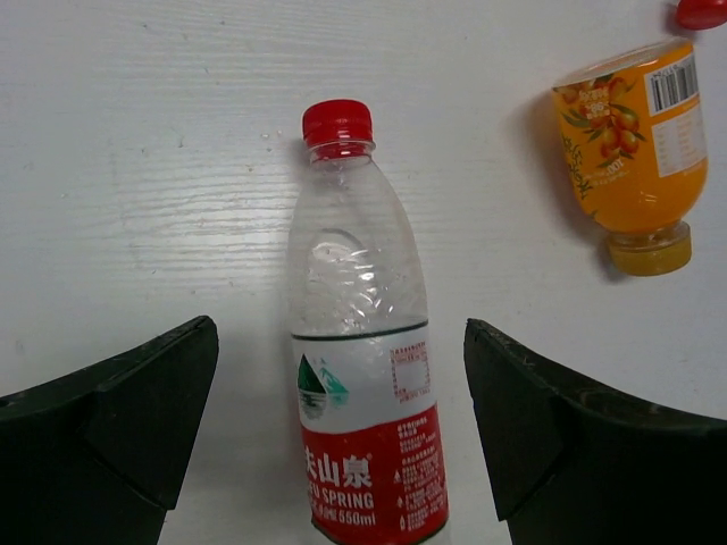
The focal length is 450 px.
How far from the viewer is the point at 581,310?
270 millimetres

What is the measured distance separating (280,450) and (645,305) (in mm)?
241

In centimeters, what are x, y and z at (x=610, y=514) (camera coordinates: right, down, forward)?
(3.8, 3.5, 6.6)

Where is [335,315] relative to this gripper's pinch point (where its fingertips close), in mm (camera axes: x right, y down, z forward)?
(-2, -1, 30)

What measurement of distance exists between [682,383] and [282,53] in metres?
0.317

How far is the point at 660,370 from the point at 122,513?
1.022 feet

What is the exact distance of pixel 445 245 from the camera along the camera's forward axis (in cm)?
25.0

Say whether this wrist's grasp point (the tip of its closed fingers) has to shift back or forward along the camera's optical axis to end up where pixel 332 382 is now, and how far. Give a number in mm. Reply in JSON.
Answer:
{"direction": "forward", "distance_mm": 28}

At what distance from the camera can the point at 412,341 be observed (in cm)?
18.4

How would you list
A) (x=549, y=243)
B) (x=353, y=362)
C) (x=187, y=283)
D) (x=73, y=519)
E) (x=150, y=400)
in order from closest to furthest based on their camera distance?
(x=73, y=519), (x=150, y=400), (x=353, y=362), (x=187, y=283), (x=549, y=243)

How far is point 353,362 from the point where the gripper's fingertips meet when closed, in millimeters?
31

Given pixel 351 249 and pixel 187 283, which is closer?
pixel 351 249

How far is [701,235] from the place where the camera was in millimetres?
294

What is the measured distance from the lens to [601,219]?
0.244 metres

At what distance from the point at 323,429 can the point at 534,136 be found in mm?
207

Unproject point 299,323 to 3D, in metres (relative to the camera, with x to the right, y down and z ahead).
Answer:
(-0.023, 0.019, 0.187)

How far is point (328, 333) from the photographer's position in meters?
0.179

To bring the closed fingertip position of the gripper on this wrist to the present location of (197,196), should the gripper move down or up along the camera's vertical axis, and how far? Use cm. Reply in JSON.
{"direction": "up", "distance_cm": 5.6}

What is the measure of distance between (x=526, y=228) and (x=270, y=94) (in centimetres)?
16.2

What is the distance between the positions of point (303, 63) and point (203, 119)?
0.199ft

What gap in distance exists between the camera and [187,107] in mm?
219

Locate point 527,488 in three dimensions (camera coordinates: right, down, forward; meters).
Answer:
(0.036, 0.045, 0.093)

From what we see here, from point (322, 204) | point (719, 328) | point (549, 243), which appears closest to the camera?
point (322, 204)

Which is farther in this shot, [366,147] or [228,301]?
[228,301]

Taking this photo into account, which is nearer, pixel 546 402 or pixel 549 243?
pixel 546 402

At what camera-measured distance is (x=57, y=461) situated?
0.072 meters

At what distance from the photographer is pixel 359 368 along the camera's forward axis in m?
0.175
